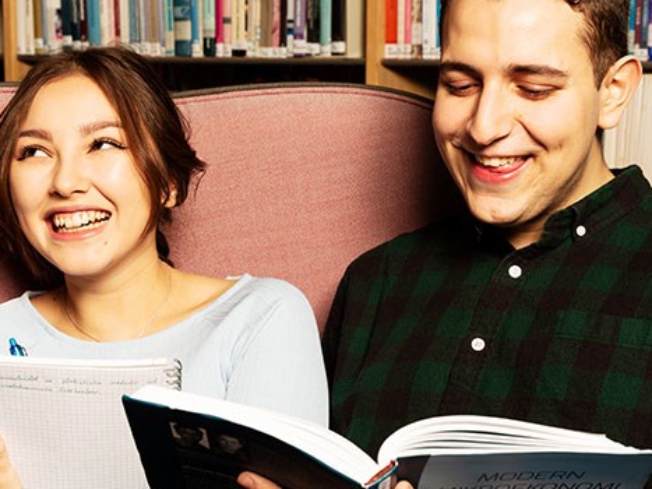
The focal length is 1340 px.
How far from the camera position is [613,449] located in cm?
101

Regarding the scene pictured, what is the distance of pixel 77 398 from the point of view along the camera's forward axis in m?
1.16

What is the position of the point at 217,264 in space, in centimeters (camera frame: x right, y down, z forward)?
(-13, 2, 164)

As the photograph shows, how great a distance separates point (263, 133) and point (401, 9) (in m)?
0.95

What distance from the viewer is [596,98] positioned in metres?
1.35

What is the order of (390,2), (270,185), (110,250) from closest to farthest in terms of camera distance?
(110,250) < (270,185) < (390,2)

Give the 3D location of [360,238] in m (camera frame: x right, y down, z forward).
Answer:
(0.04, -0.01, 1.71)

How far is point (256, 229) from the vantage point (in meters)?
1.66

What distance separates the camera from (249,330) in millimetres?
1355

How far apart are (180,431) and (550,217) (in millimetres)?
523

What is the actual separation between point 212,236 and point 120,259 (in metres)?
0.26

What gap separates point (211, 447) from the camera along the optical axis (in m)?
1.04

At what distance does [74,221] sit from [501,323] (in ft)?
1.49

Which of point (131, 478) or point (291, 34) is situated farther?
point (291, 34)

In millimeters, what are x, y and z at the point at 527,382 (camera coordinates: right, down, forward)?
(201, 138, 1355)

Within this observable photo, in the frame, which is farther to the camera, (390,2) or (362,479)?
(390,2)

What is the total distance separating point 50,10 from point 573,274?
6.03 ft

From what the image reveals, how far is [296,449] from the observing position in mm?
976

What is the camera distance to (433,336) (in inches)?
57.6

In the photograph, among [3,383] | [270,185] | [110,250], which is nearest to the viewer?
[3,383]

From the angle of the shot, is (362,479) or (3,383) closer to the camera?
(362,479)

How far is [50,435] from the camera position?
1.18 metres

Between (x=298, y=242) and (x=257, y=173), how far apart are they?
100mm
